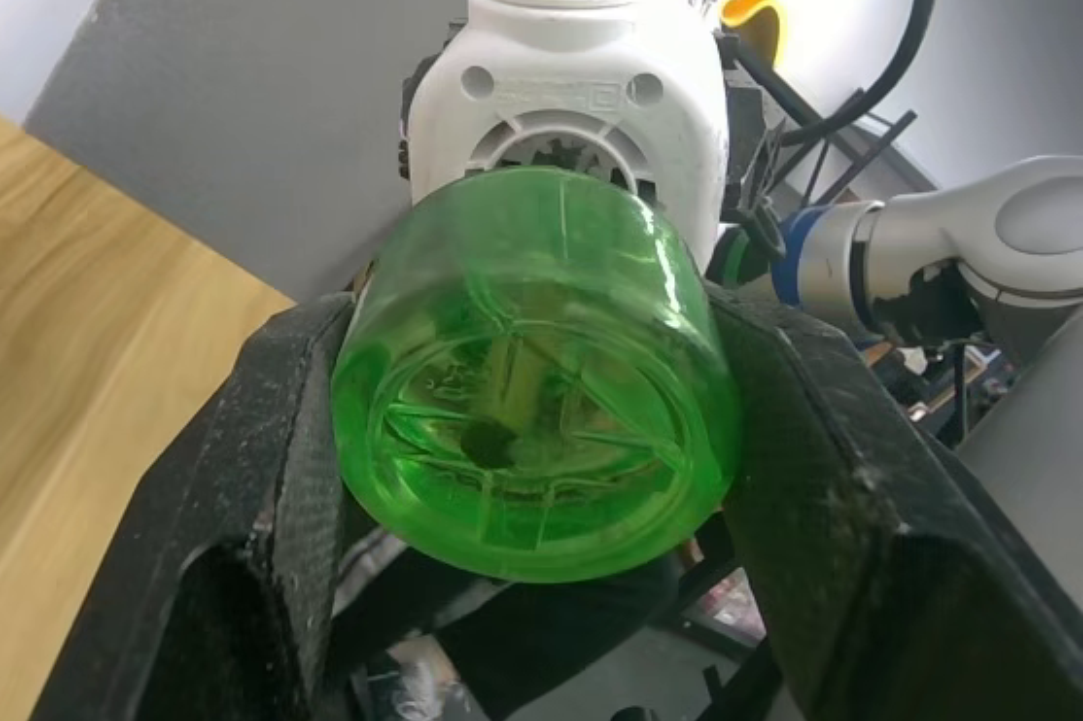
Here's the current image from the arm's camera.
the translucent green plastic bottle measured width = 4 centimetres
